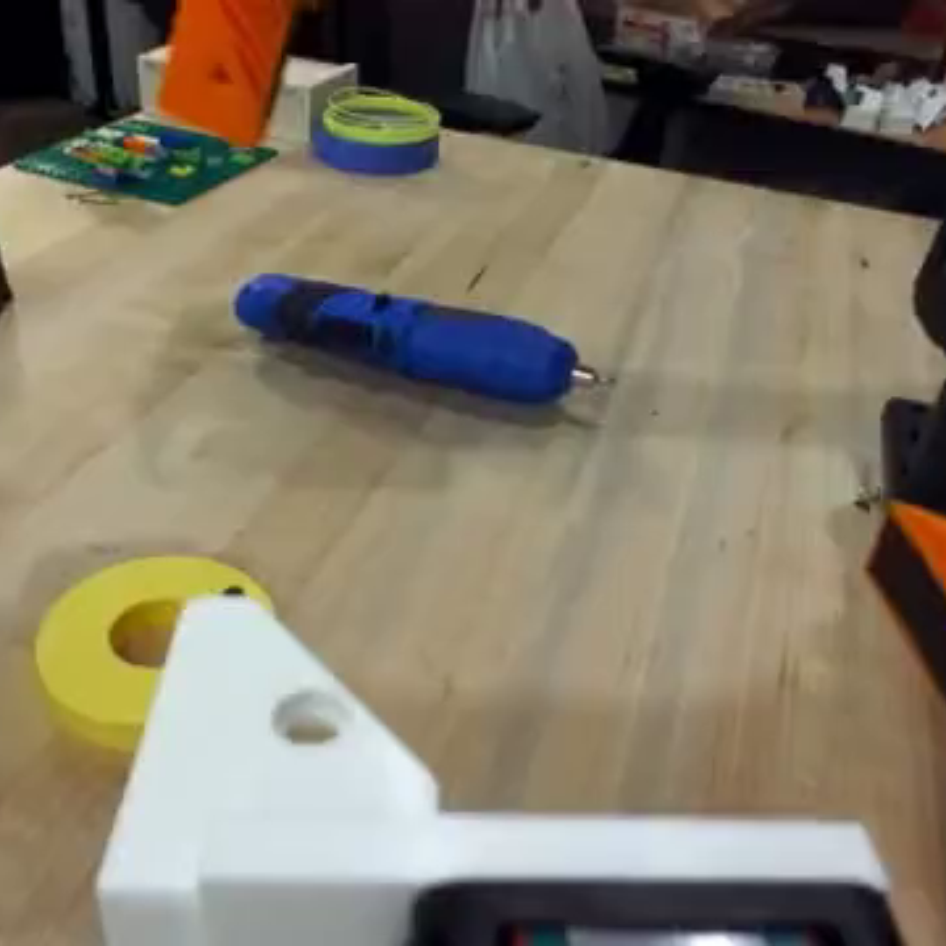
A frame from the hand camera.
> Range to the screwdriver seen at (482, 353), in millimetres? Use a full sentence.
Measured from the camera, the screwdriver seen at (482, 353) is 528 mm away.
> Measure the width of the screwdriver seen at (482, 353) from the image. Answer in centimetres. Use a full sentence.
The screwdriver seen at (482, 353) is roughly 4 cm across.
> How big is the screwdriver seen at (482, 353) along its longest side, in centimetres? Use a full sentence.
At its longest, the screwdriver seen at (482, 353) measures roughly 22 cm.
